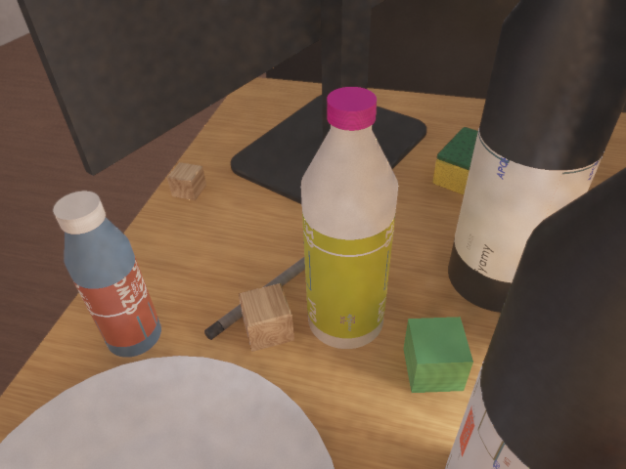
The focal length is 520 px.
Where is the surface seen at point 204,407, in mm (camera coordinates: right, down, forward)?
(-81, 130, 387)

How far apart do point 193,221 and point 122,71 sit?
22.5 centimetres

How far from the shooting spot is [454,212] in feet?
1.824

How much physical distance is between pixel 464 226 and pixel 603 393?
28.4 cm

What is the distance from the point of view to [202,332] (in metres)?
0.450

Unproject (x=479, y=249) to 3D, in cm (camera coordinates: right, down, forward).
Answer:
(13.7, 1.2, 42.5)

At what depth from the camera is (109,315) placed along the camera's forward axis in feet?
1.293

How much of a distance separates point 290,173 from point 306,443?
324mm

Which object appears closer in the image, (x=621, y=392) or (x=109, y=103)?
(x=621, y=392)

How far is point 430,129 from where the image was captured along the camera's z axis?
67.7cm

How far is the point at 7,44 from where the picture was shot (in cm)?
281.3

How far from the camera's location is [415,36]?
83.0 cm

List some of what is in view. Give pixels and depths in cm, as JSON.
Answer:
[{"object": "bottle", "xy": [348, 225], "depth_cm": 33.7}, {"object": "monitor", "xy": [196, 63], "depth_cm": 40.5}]

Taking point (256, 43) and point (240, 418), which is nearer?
point (240, 418)

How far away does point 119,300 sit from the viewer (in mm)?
388

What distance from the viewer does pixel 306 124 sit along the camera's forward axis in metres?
0.675

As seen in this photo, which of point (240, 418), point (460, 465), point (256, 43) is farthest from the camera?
point (256, 43)

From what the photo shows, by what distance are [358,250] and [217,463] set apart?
0.589 feet
